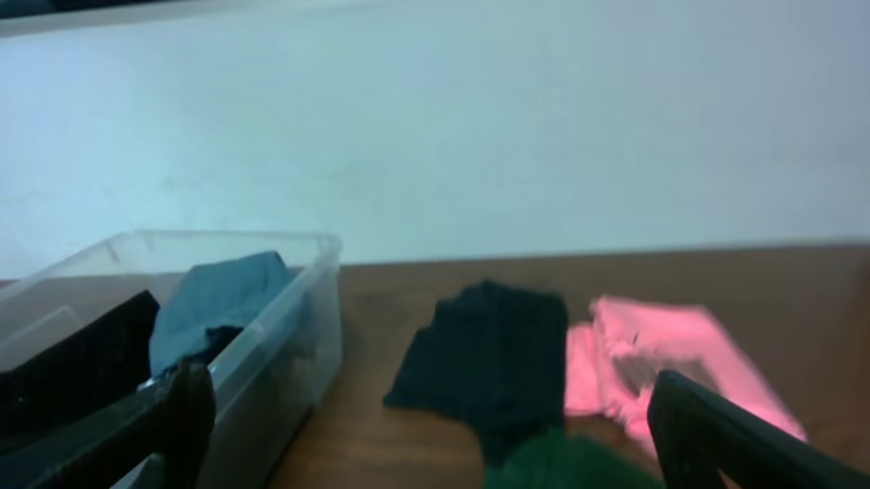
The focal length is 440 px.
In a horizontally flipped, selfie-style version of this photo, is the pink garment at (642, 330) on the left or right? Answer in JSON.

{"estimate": "left"}

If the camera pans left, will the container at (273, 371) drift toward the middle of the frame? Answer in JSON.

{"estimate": "yes"}

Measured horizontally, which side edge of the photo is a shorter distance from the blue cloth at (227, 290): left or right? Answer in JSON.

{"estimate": "left"}

